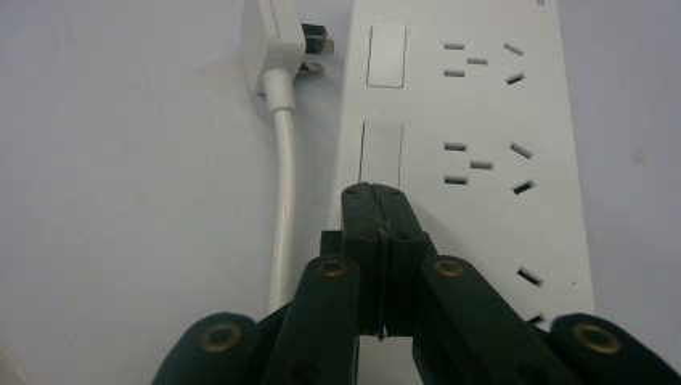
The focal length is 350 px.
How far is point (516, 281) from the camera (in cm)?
11.0
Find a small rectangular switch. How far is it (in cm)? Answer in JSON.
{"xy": [389, 34], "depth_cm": 14.0}
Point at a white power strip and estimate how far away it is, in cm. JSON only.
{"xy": [456, 124], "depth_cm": 12.7}
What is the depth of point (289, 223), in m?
0.130
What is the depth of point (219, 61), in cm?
16.9
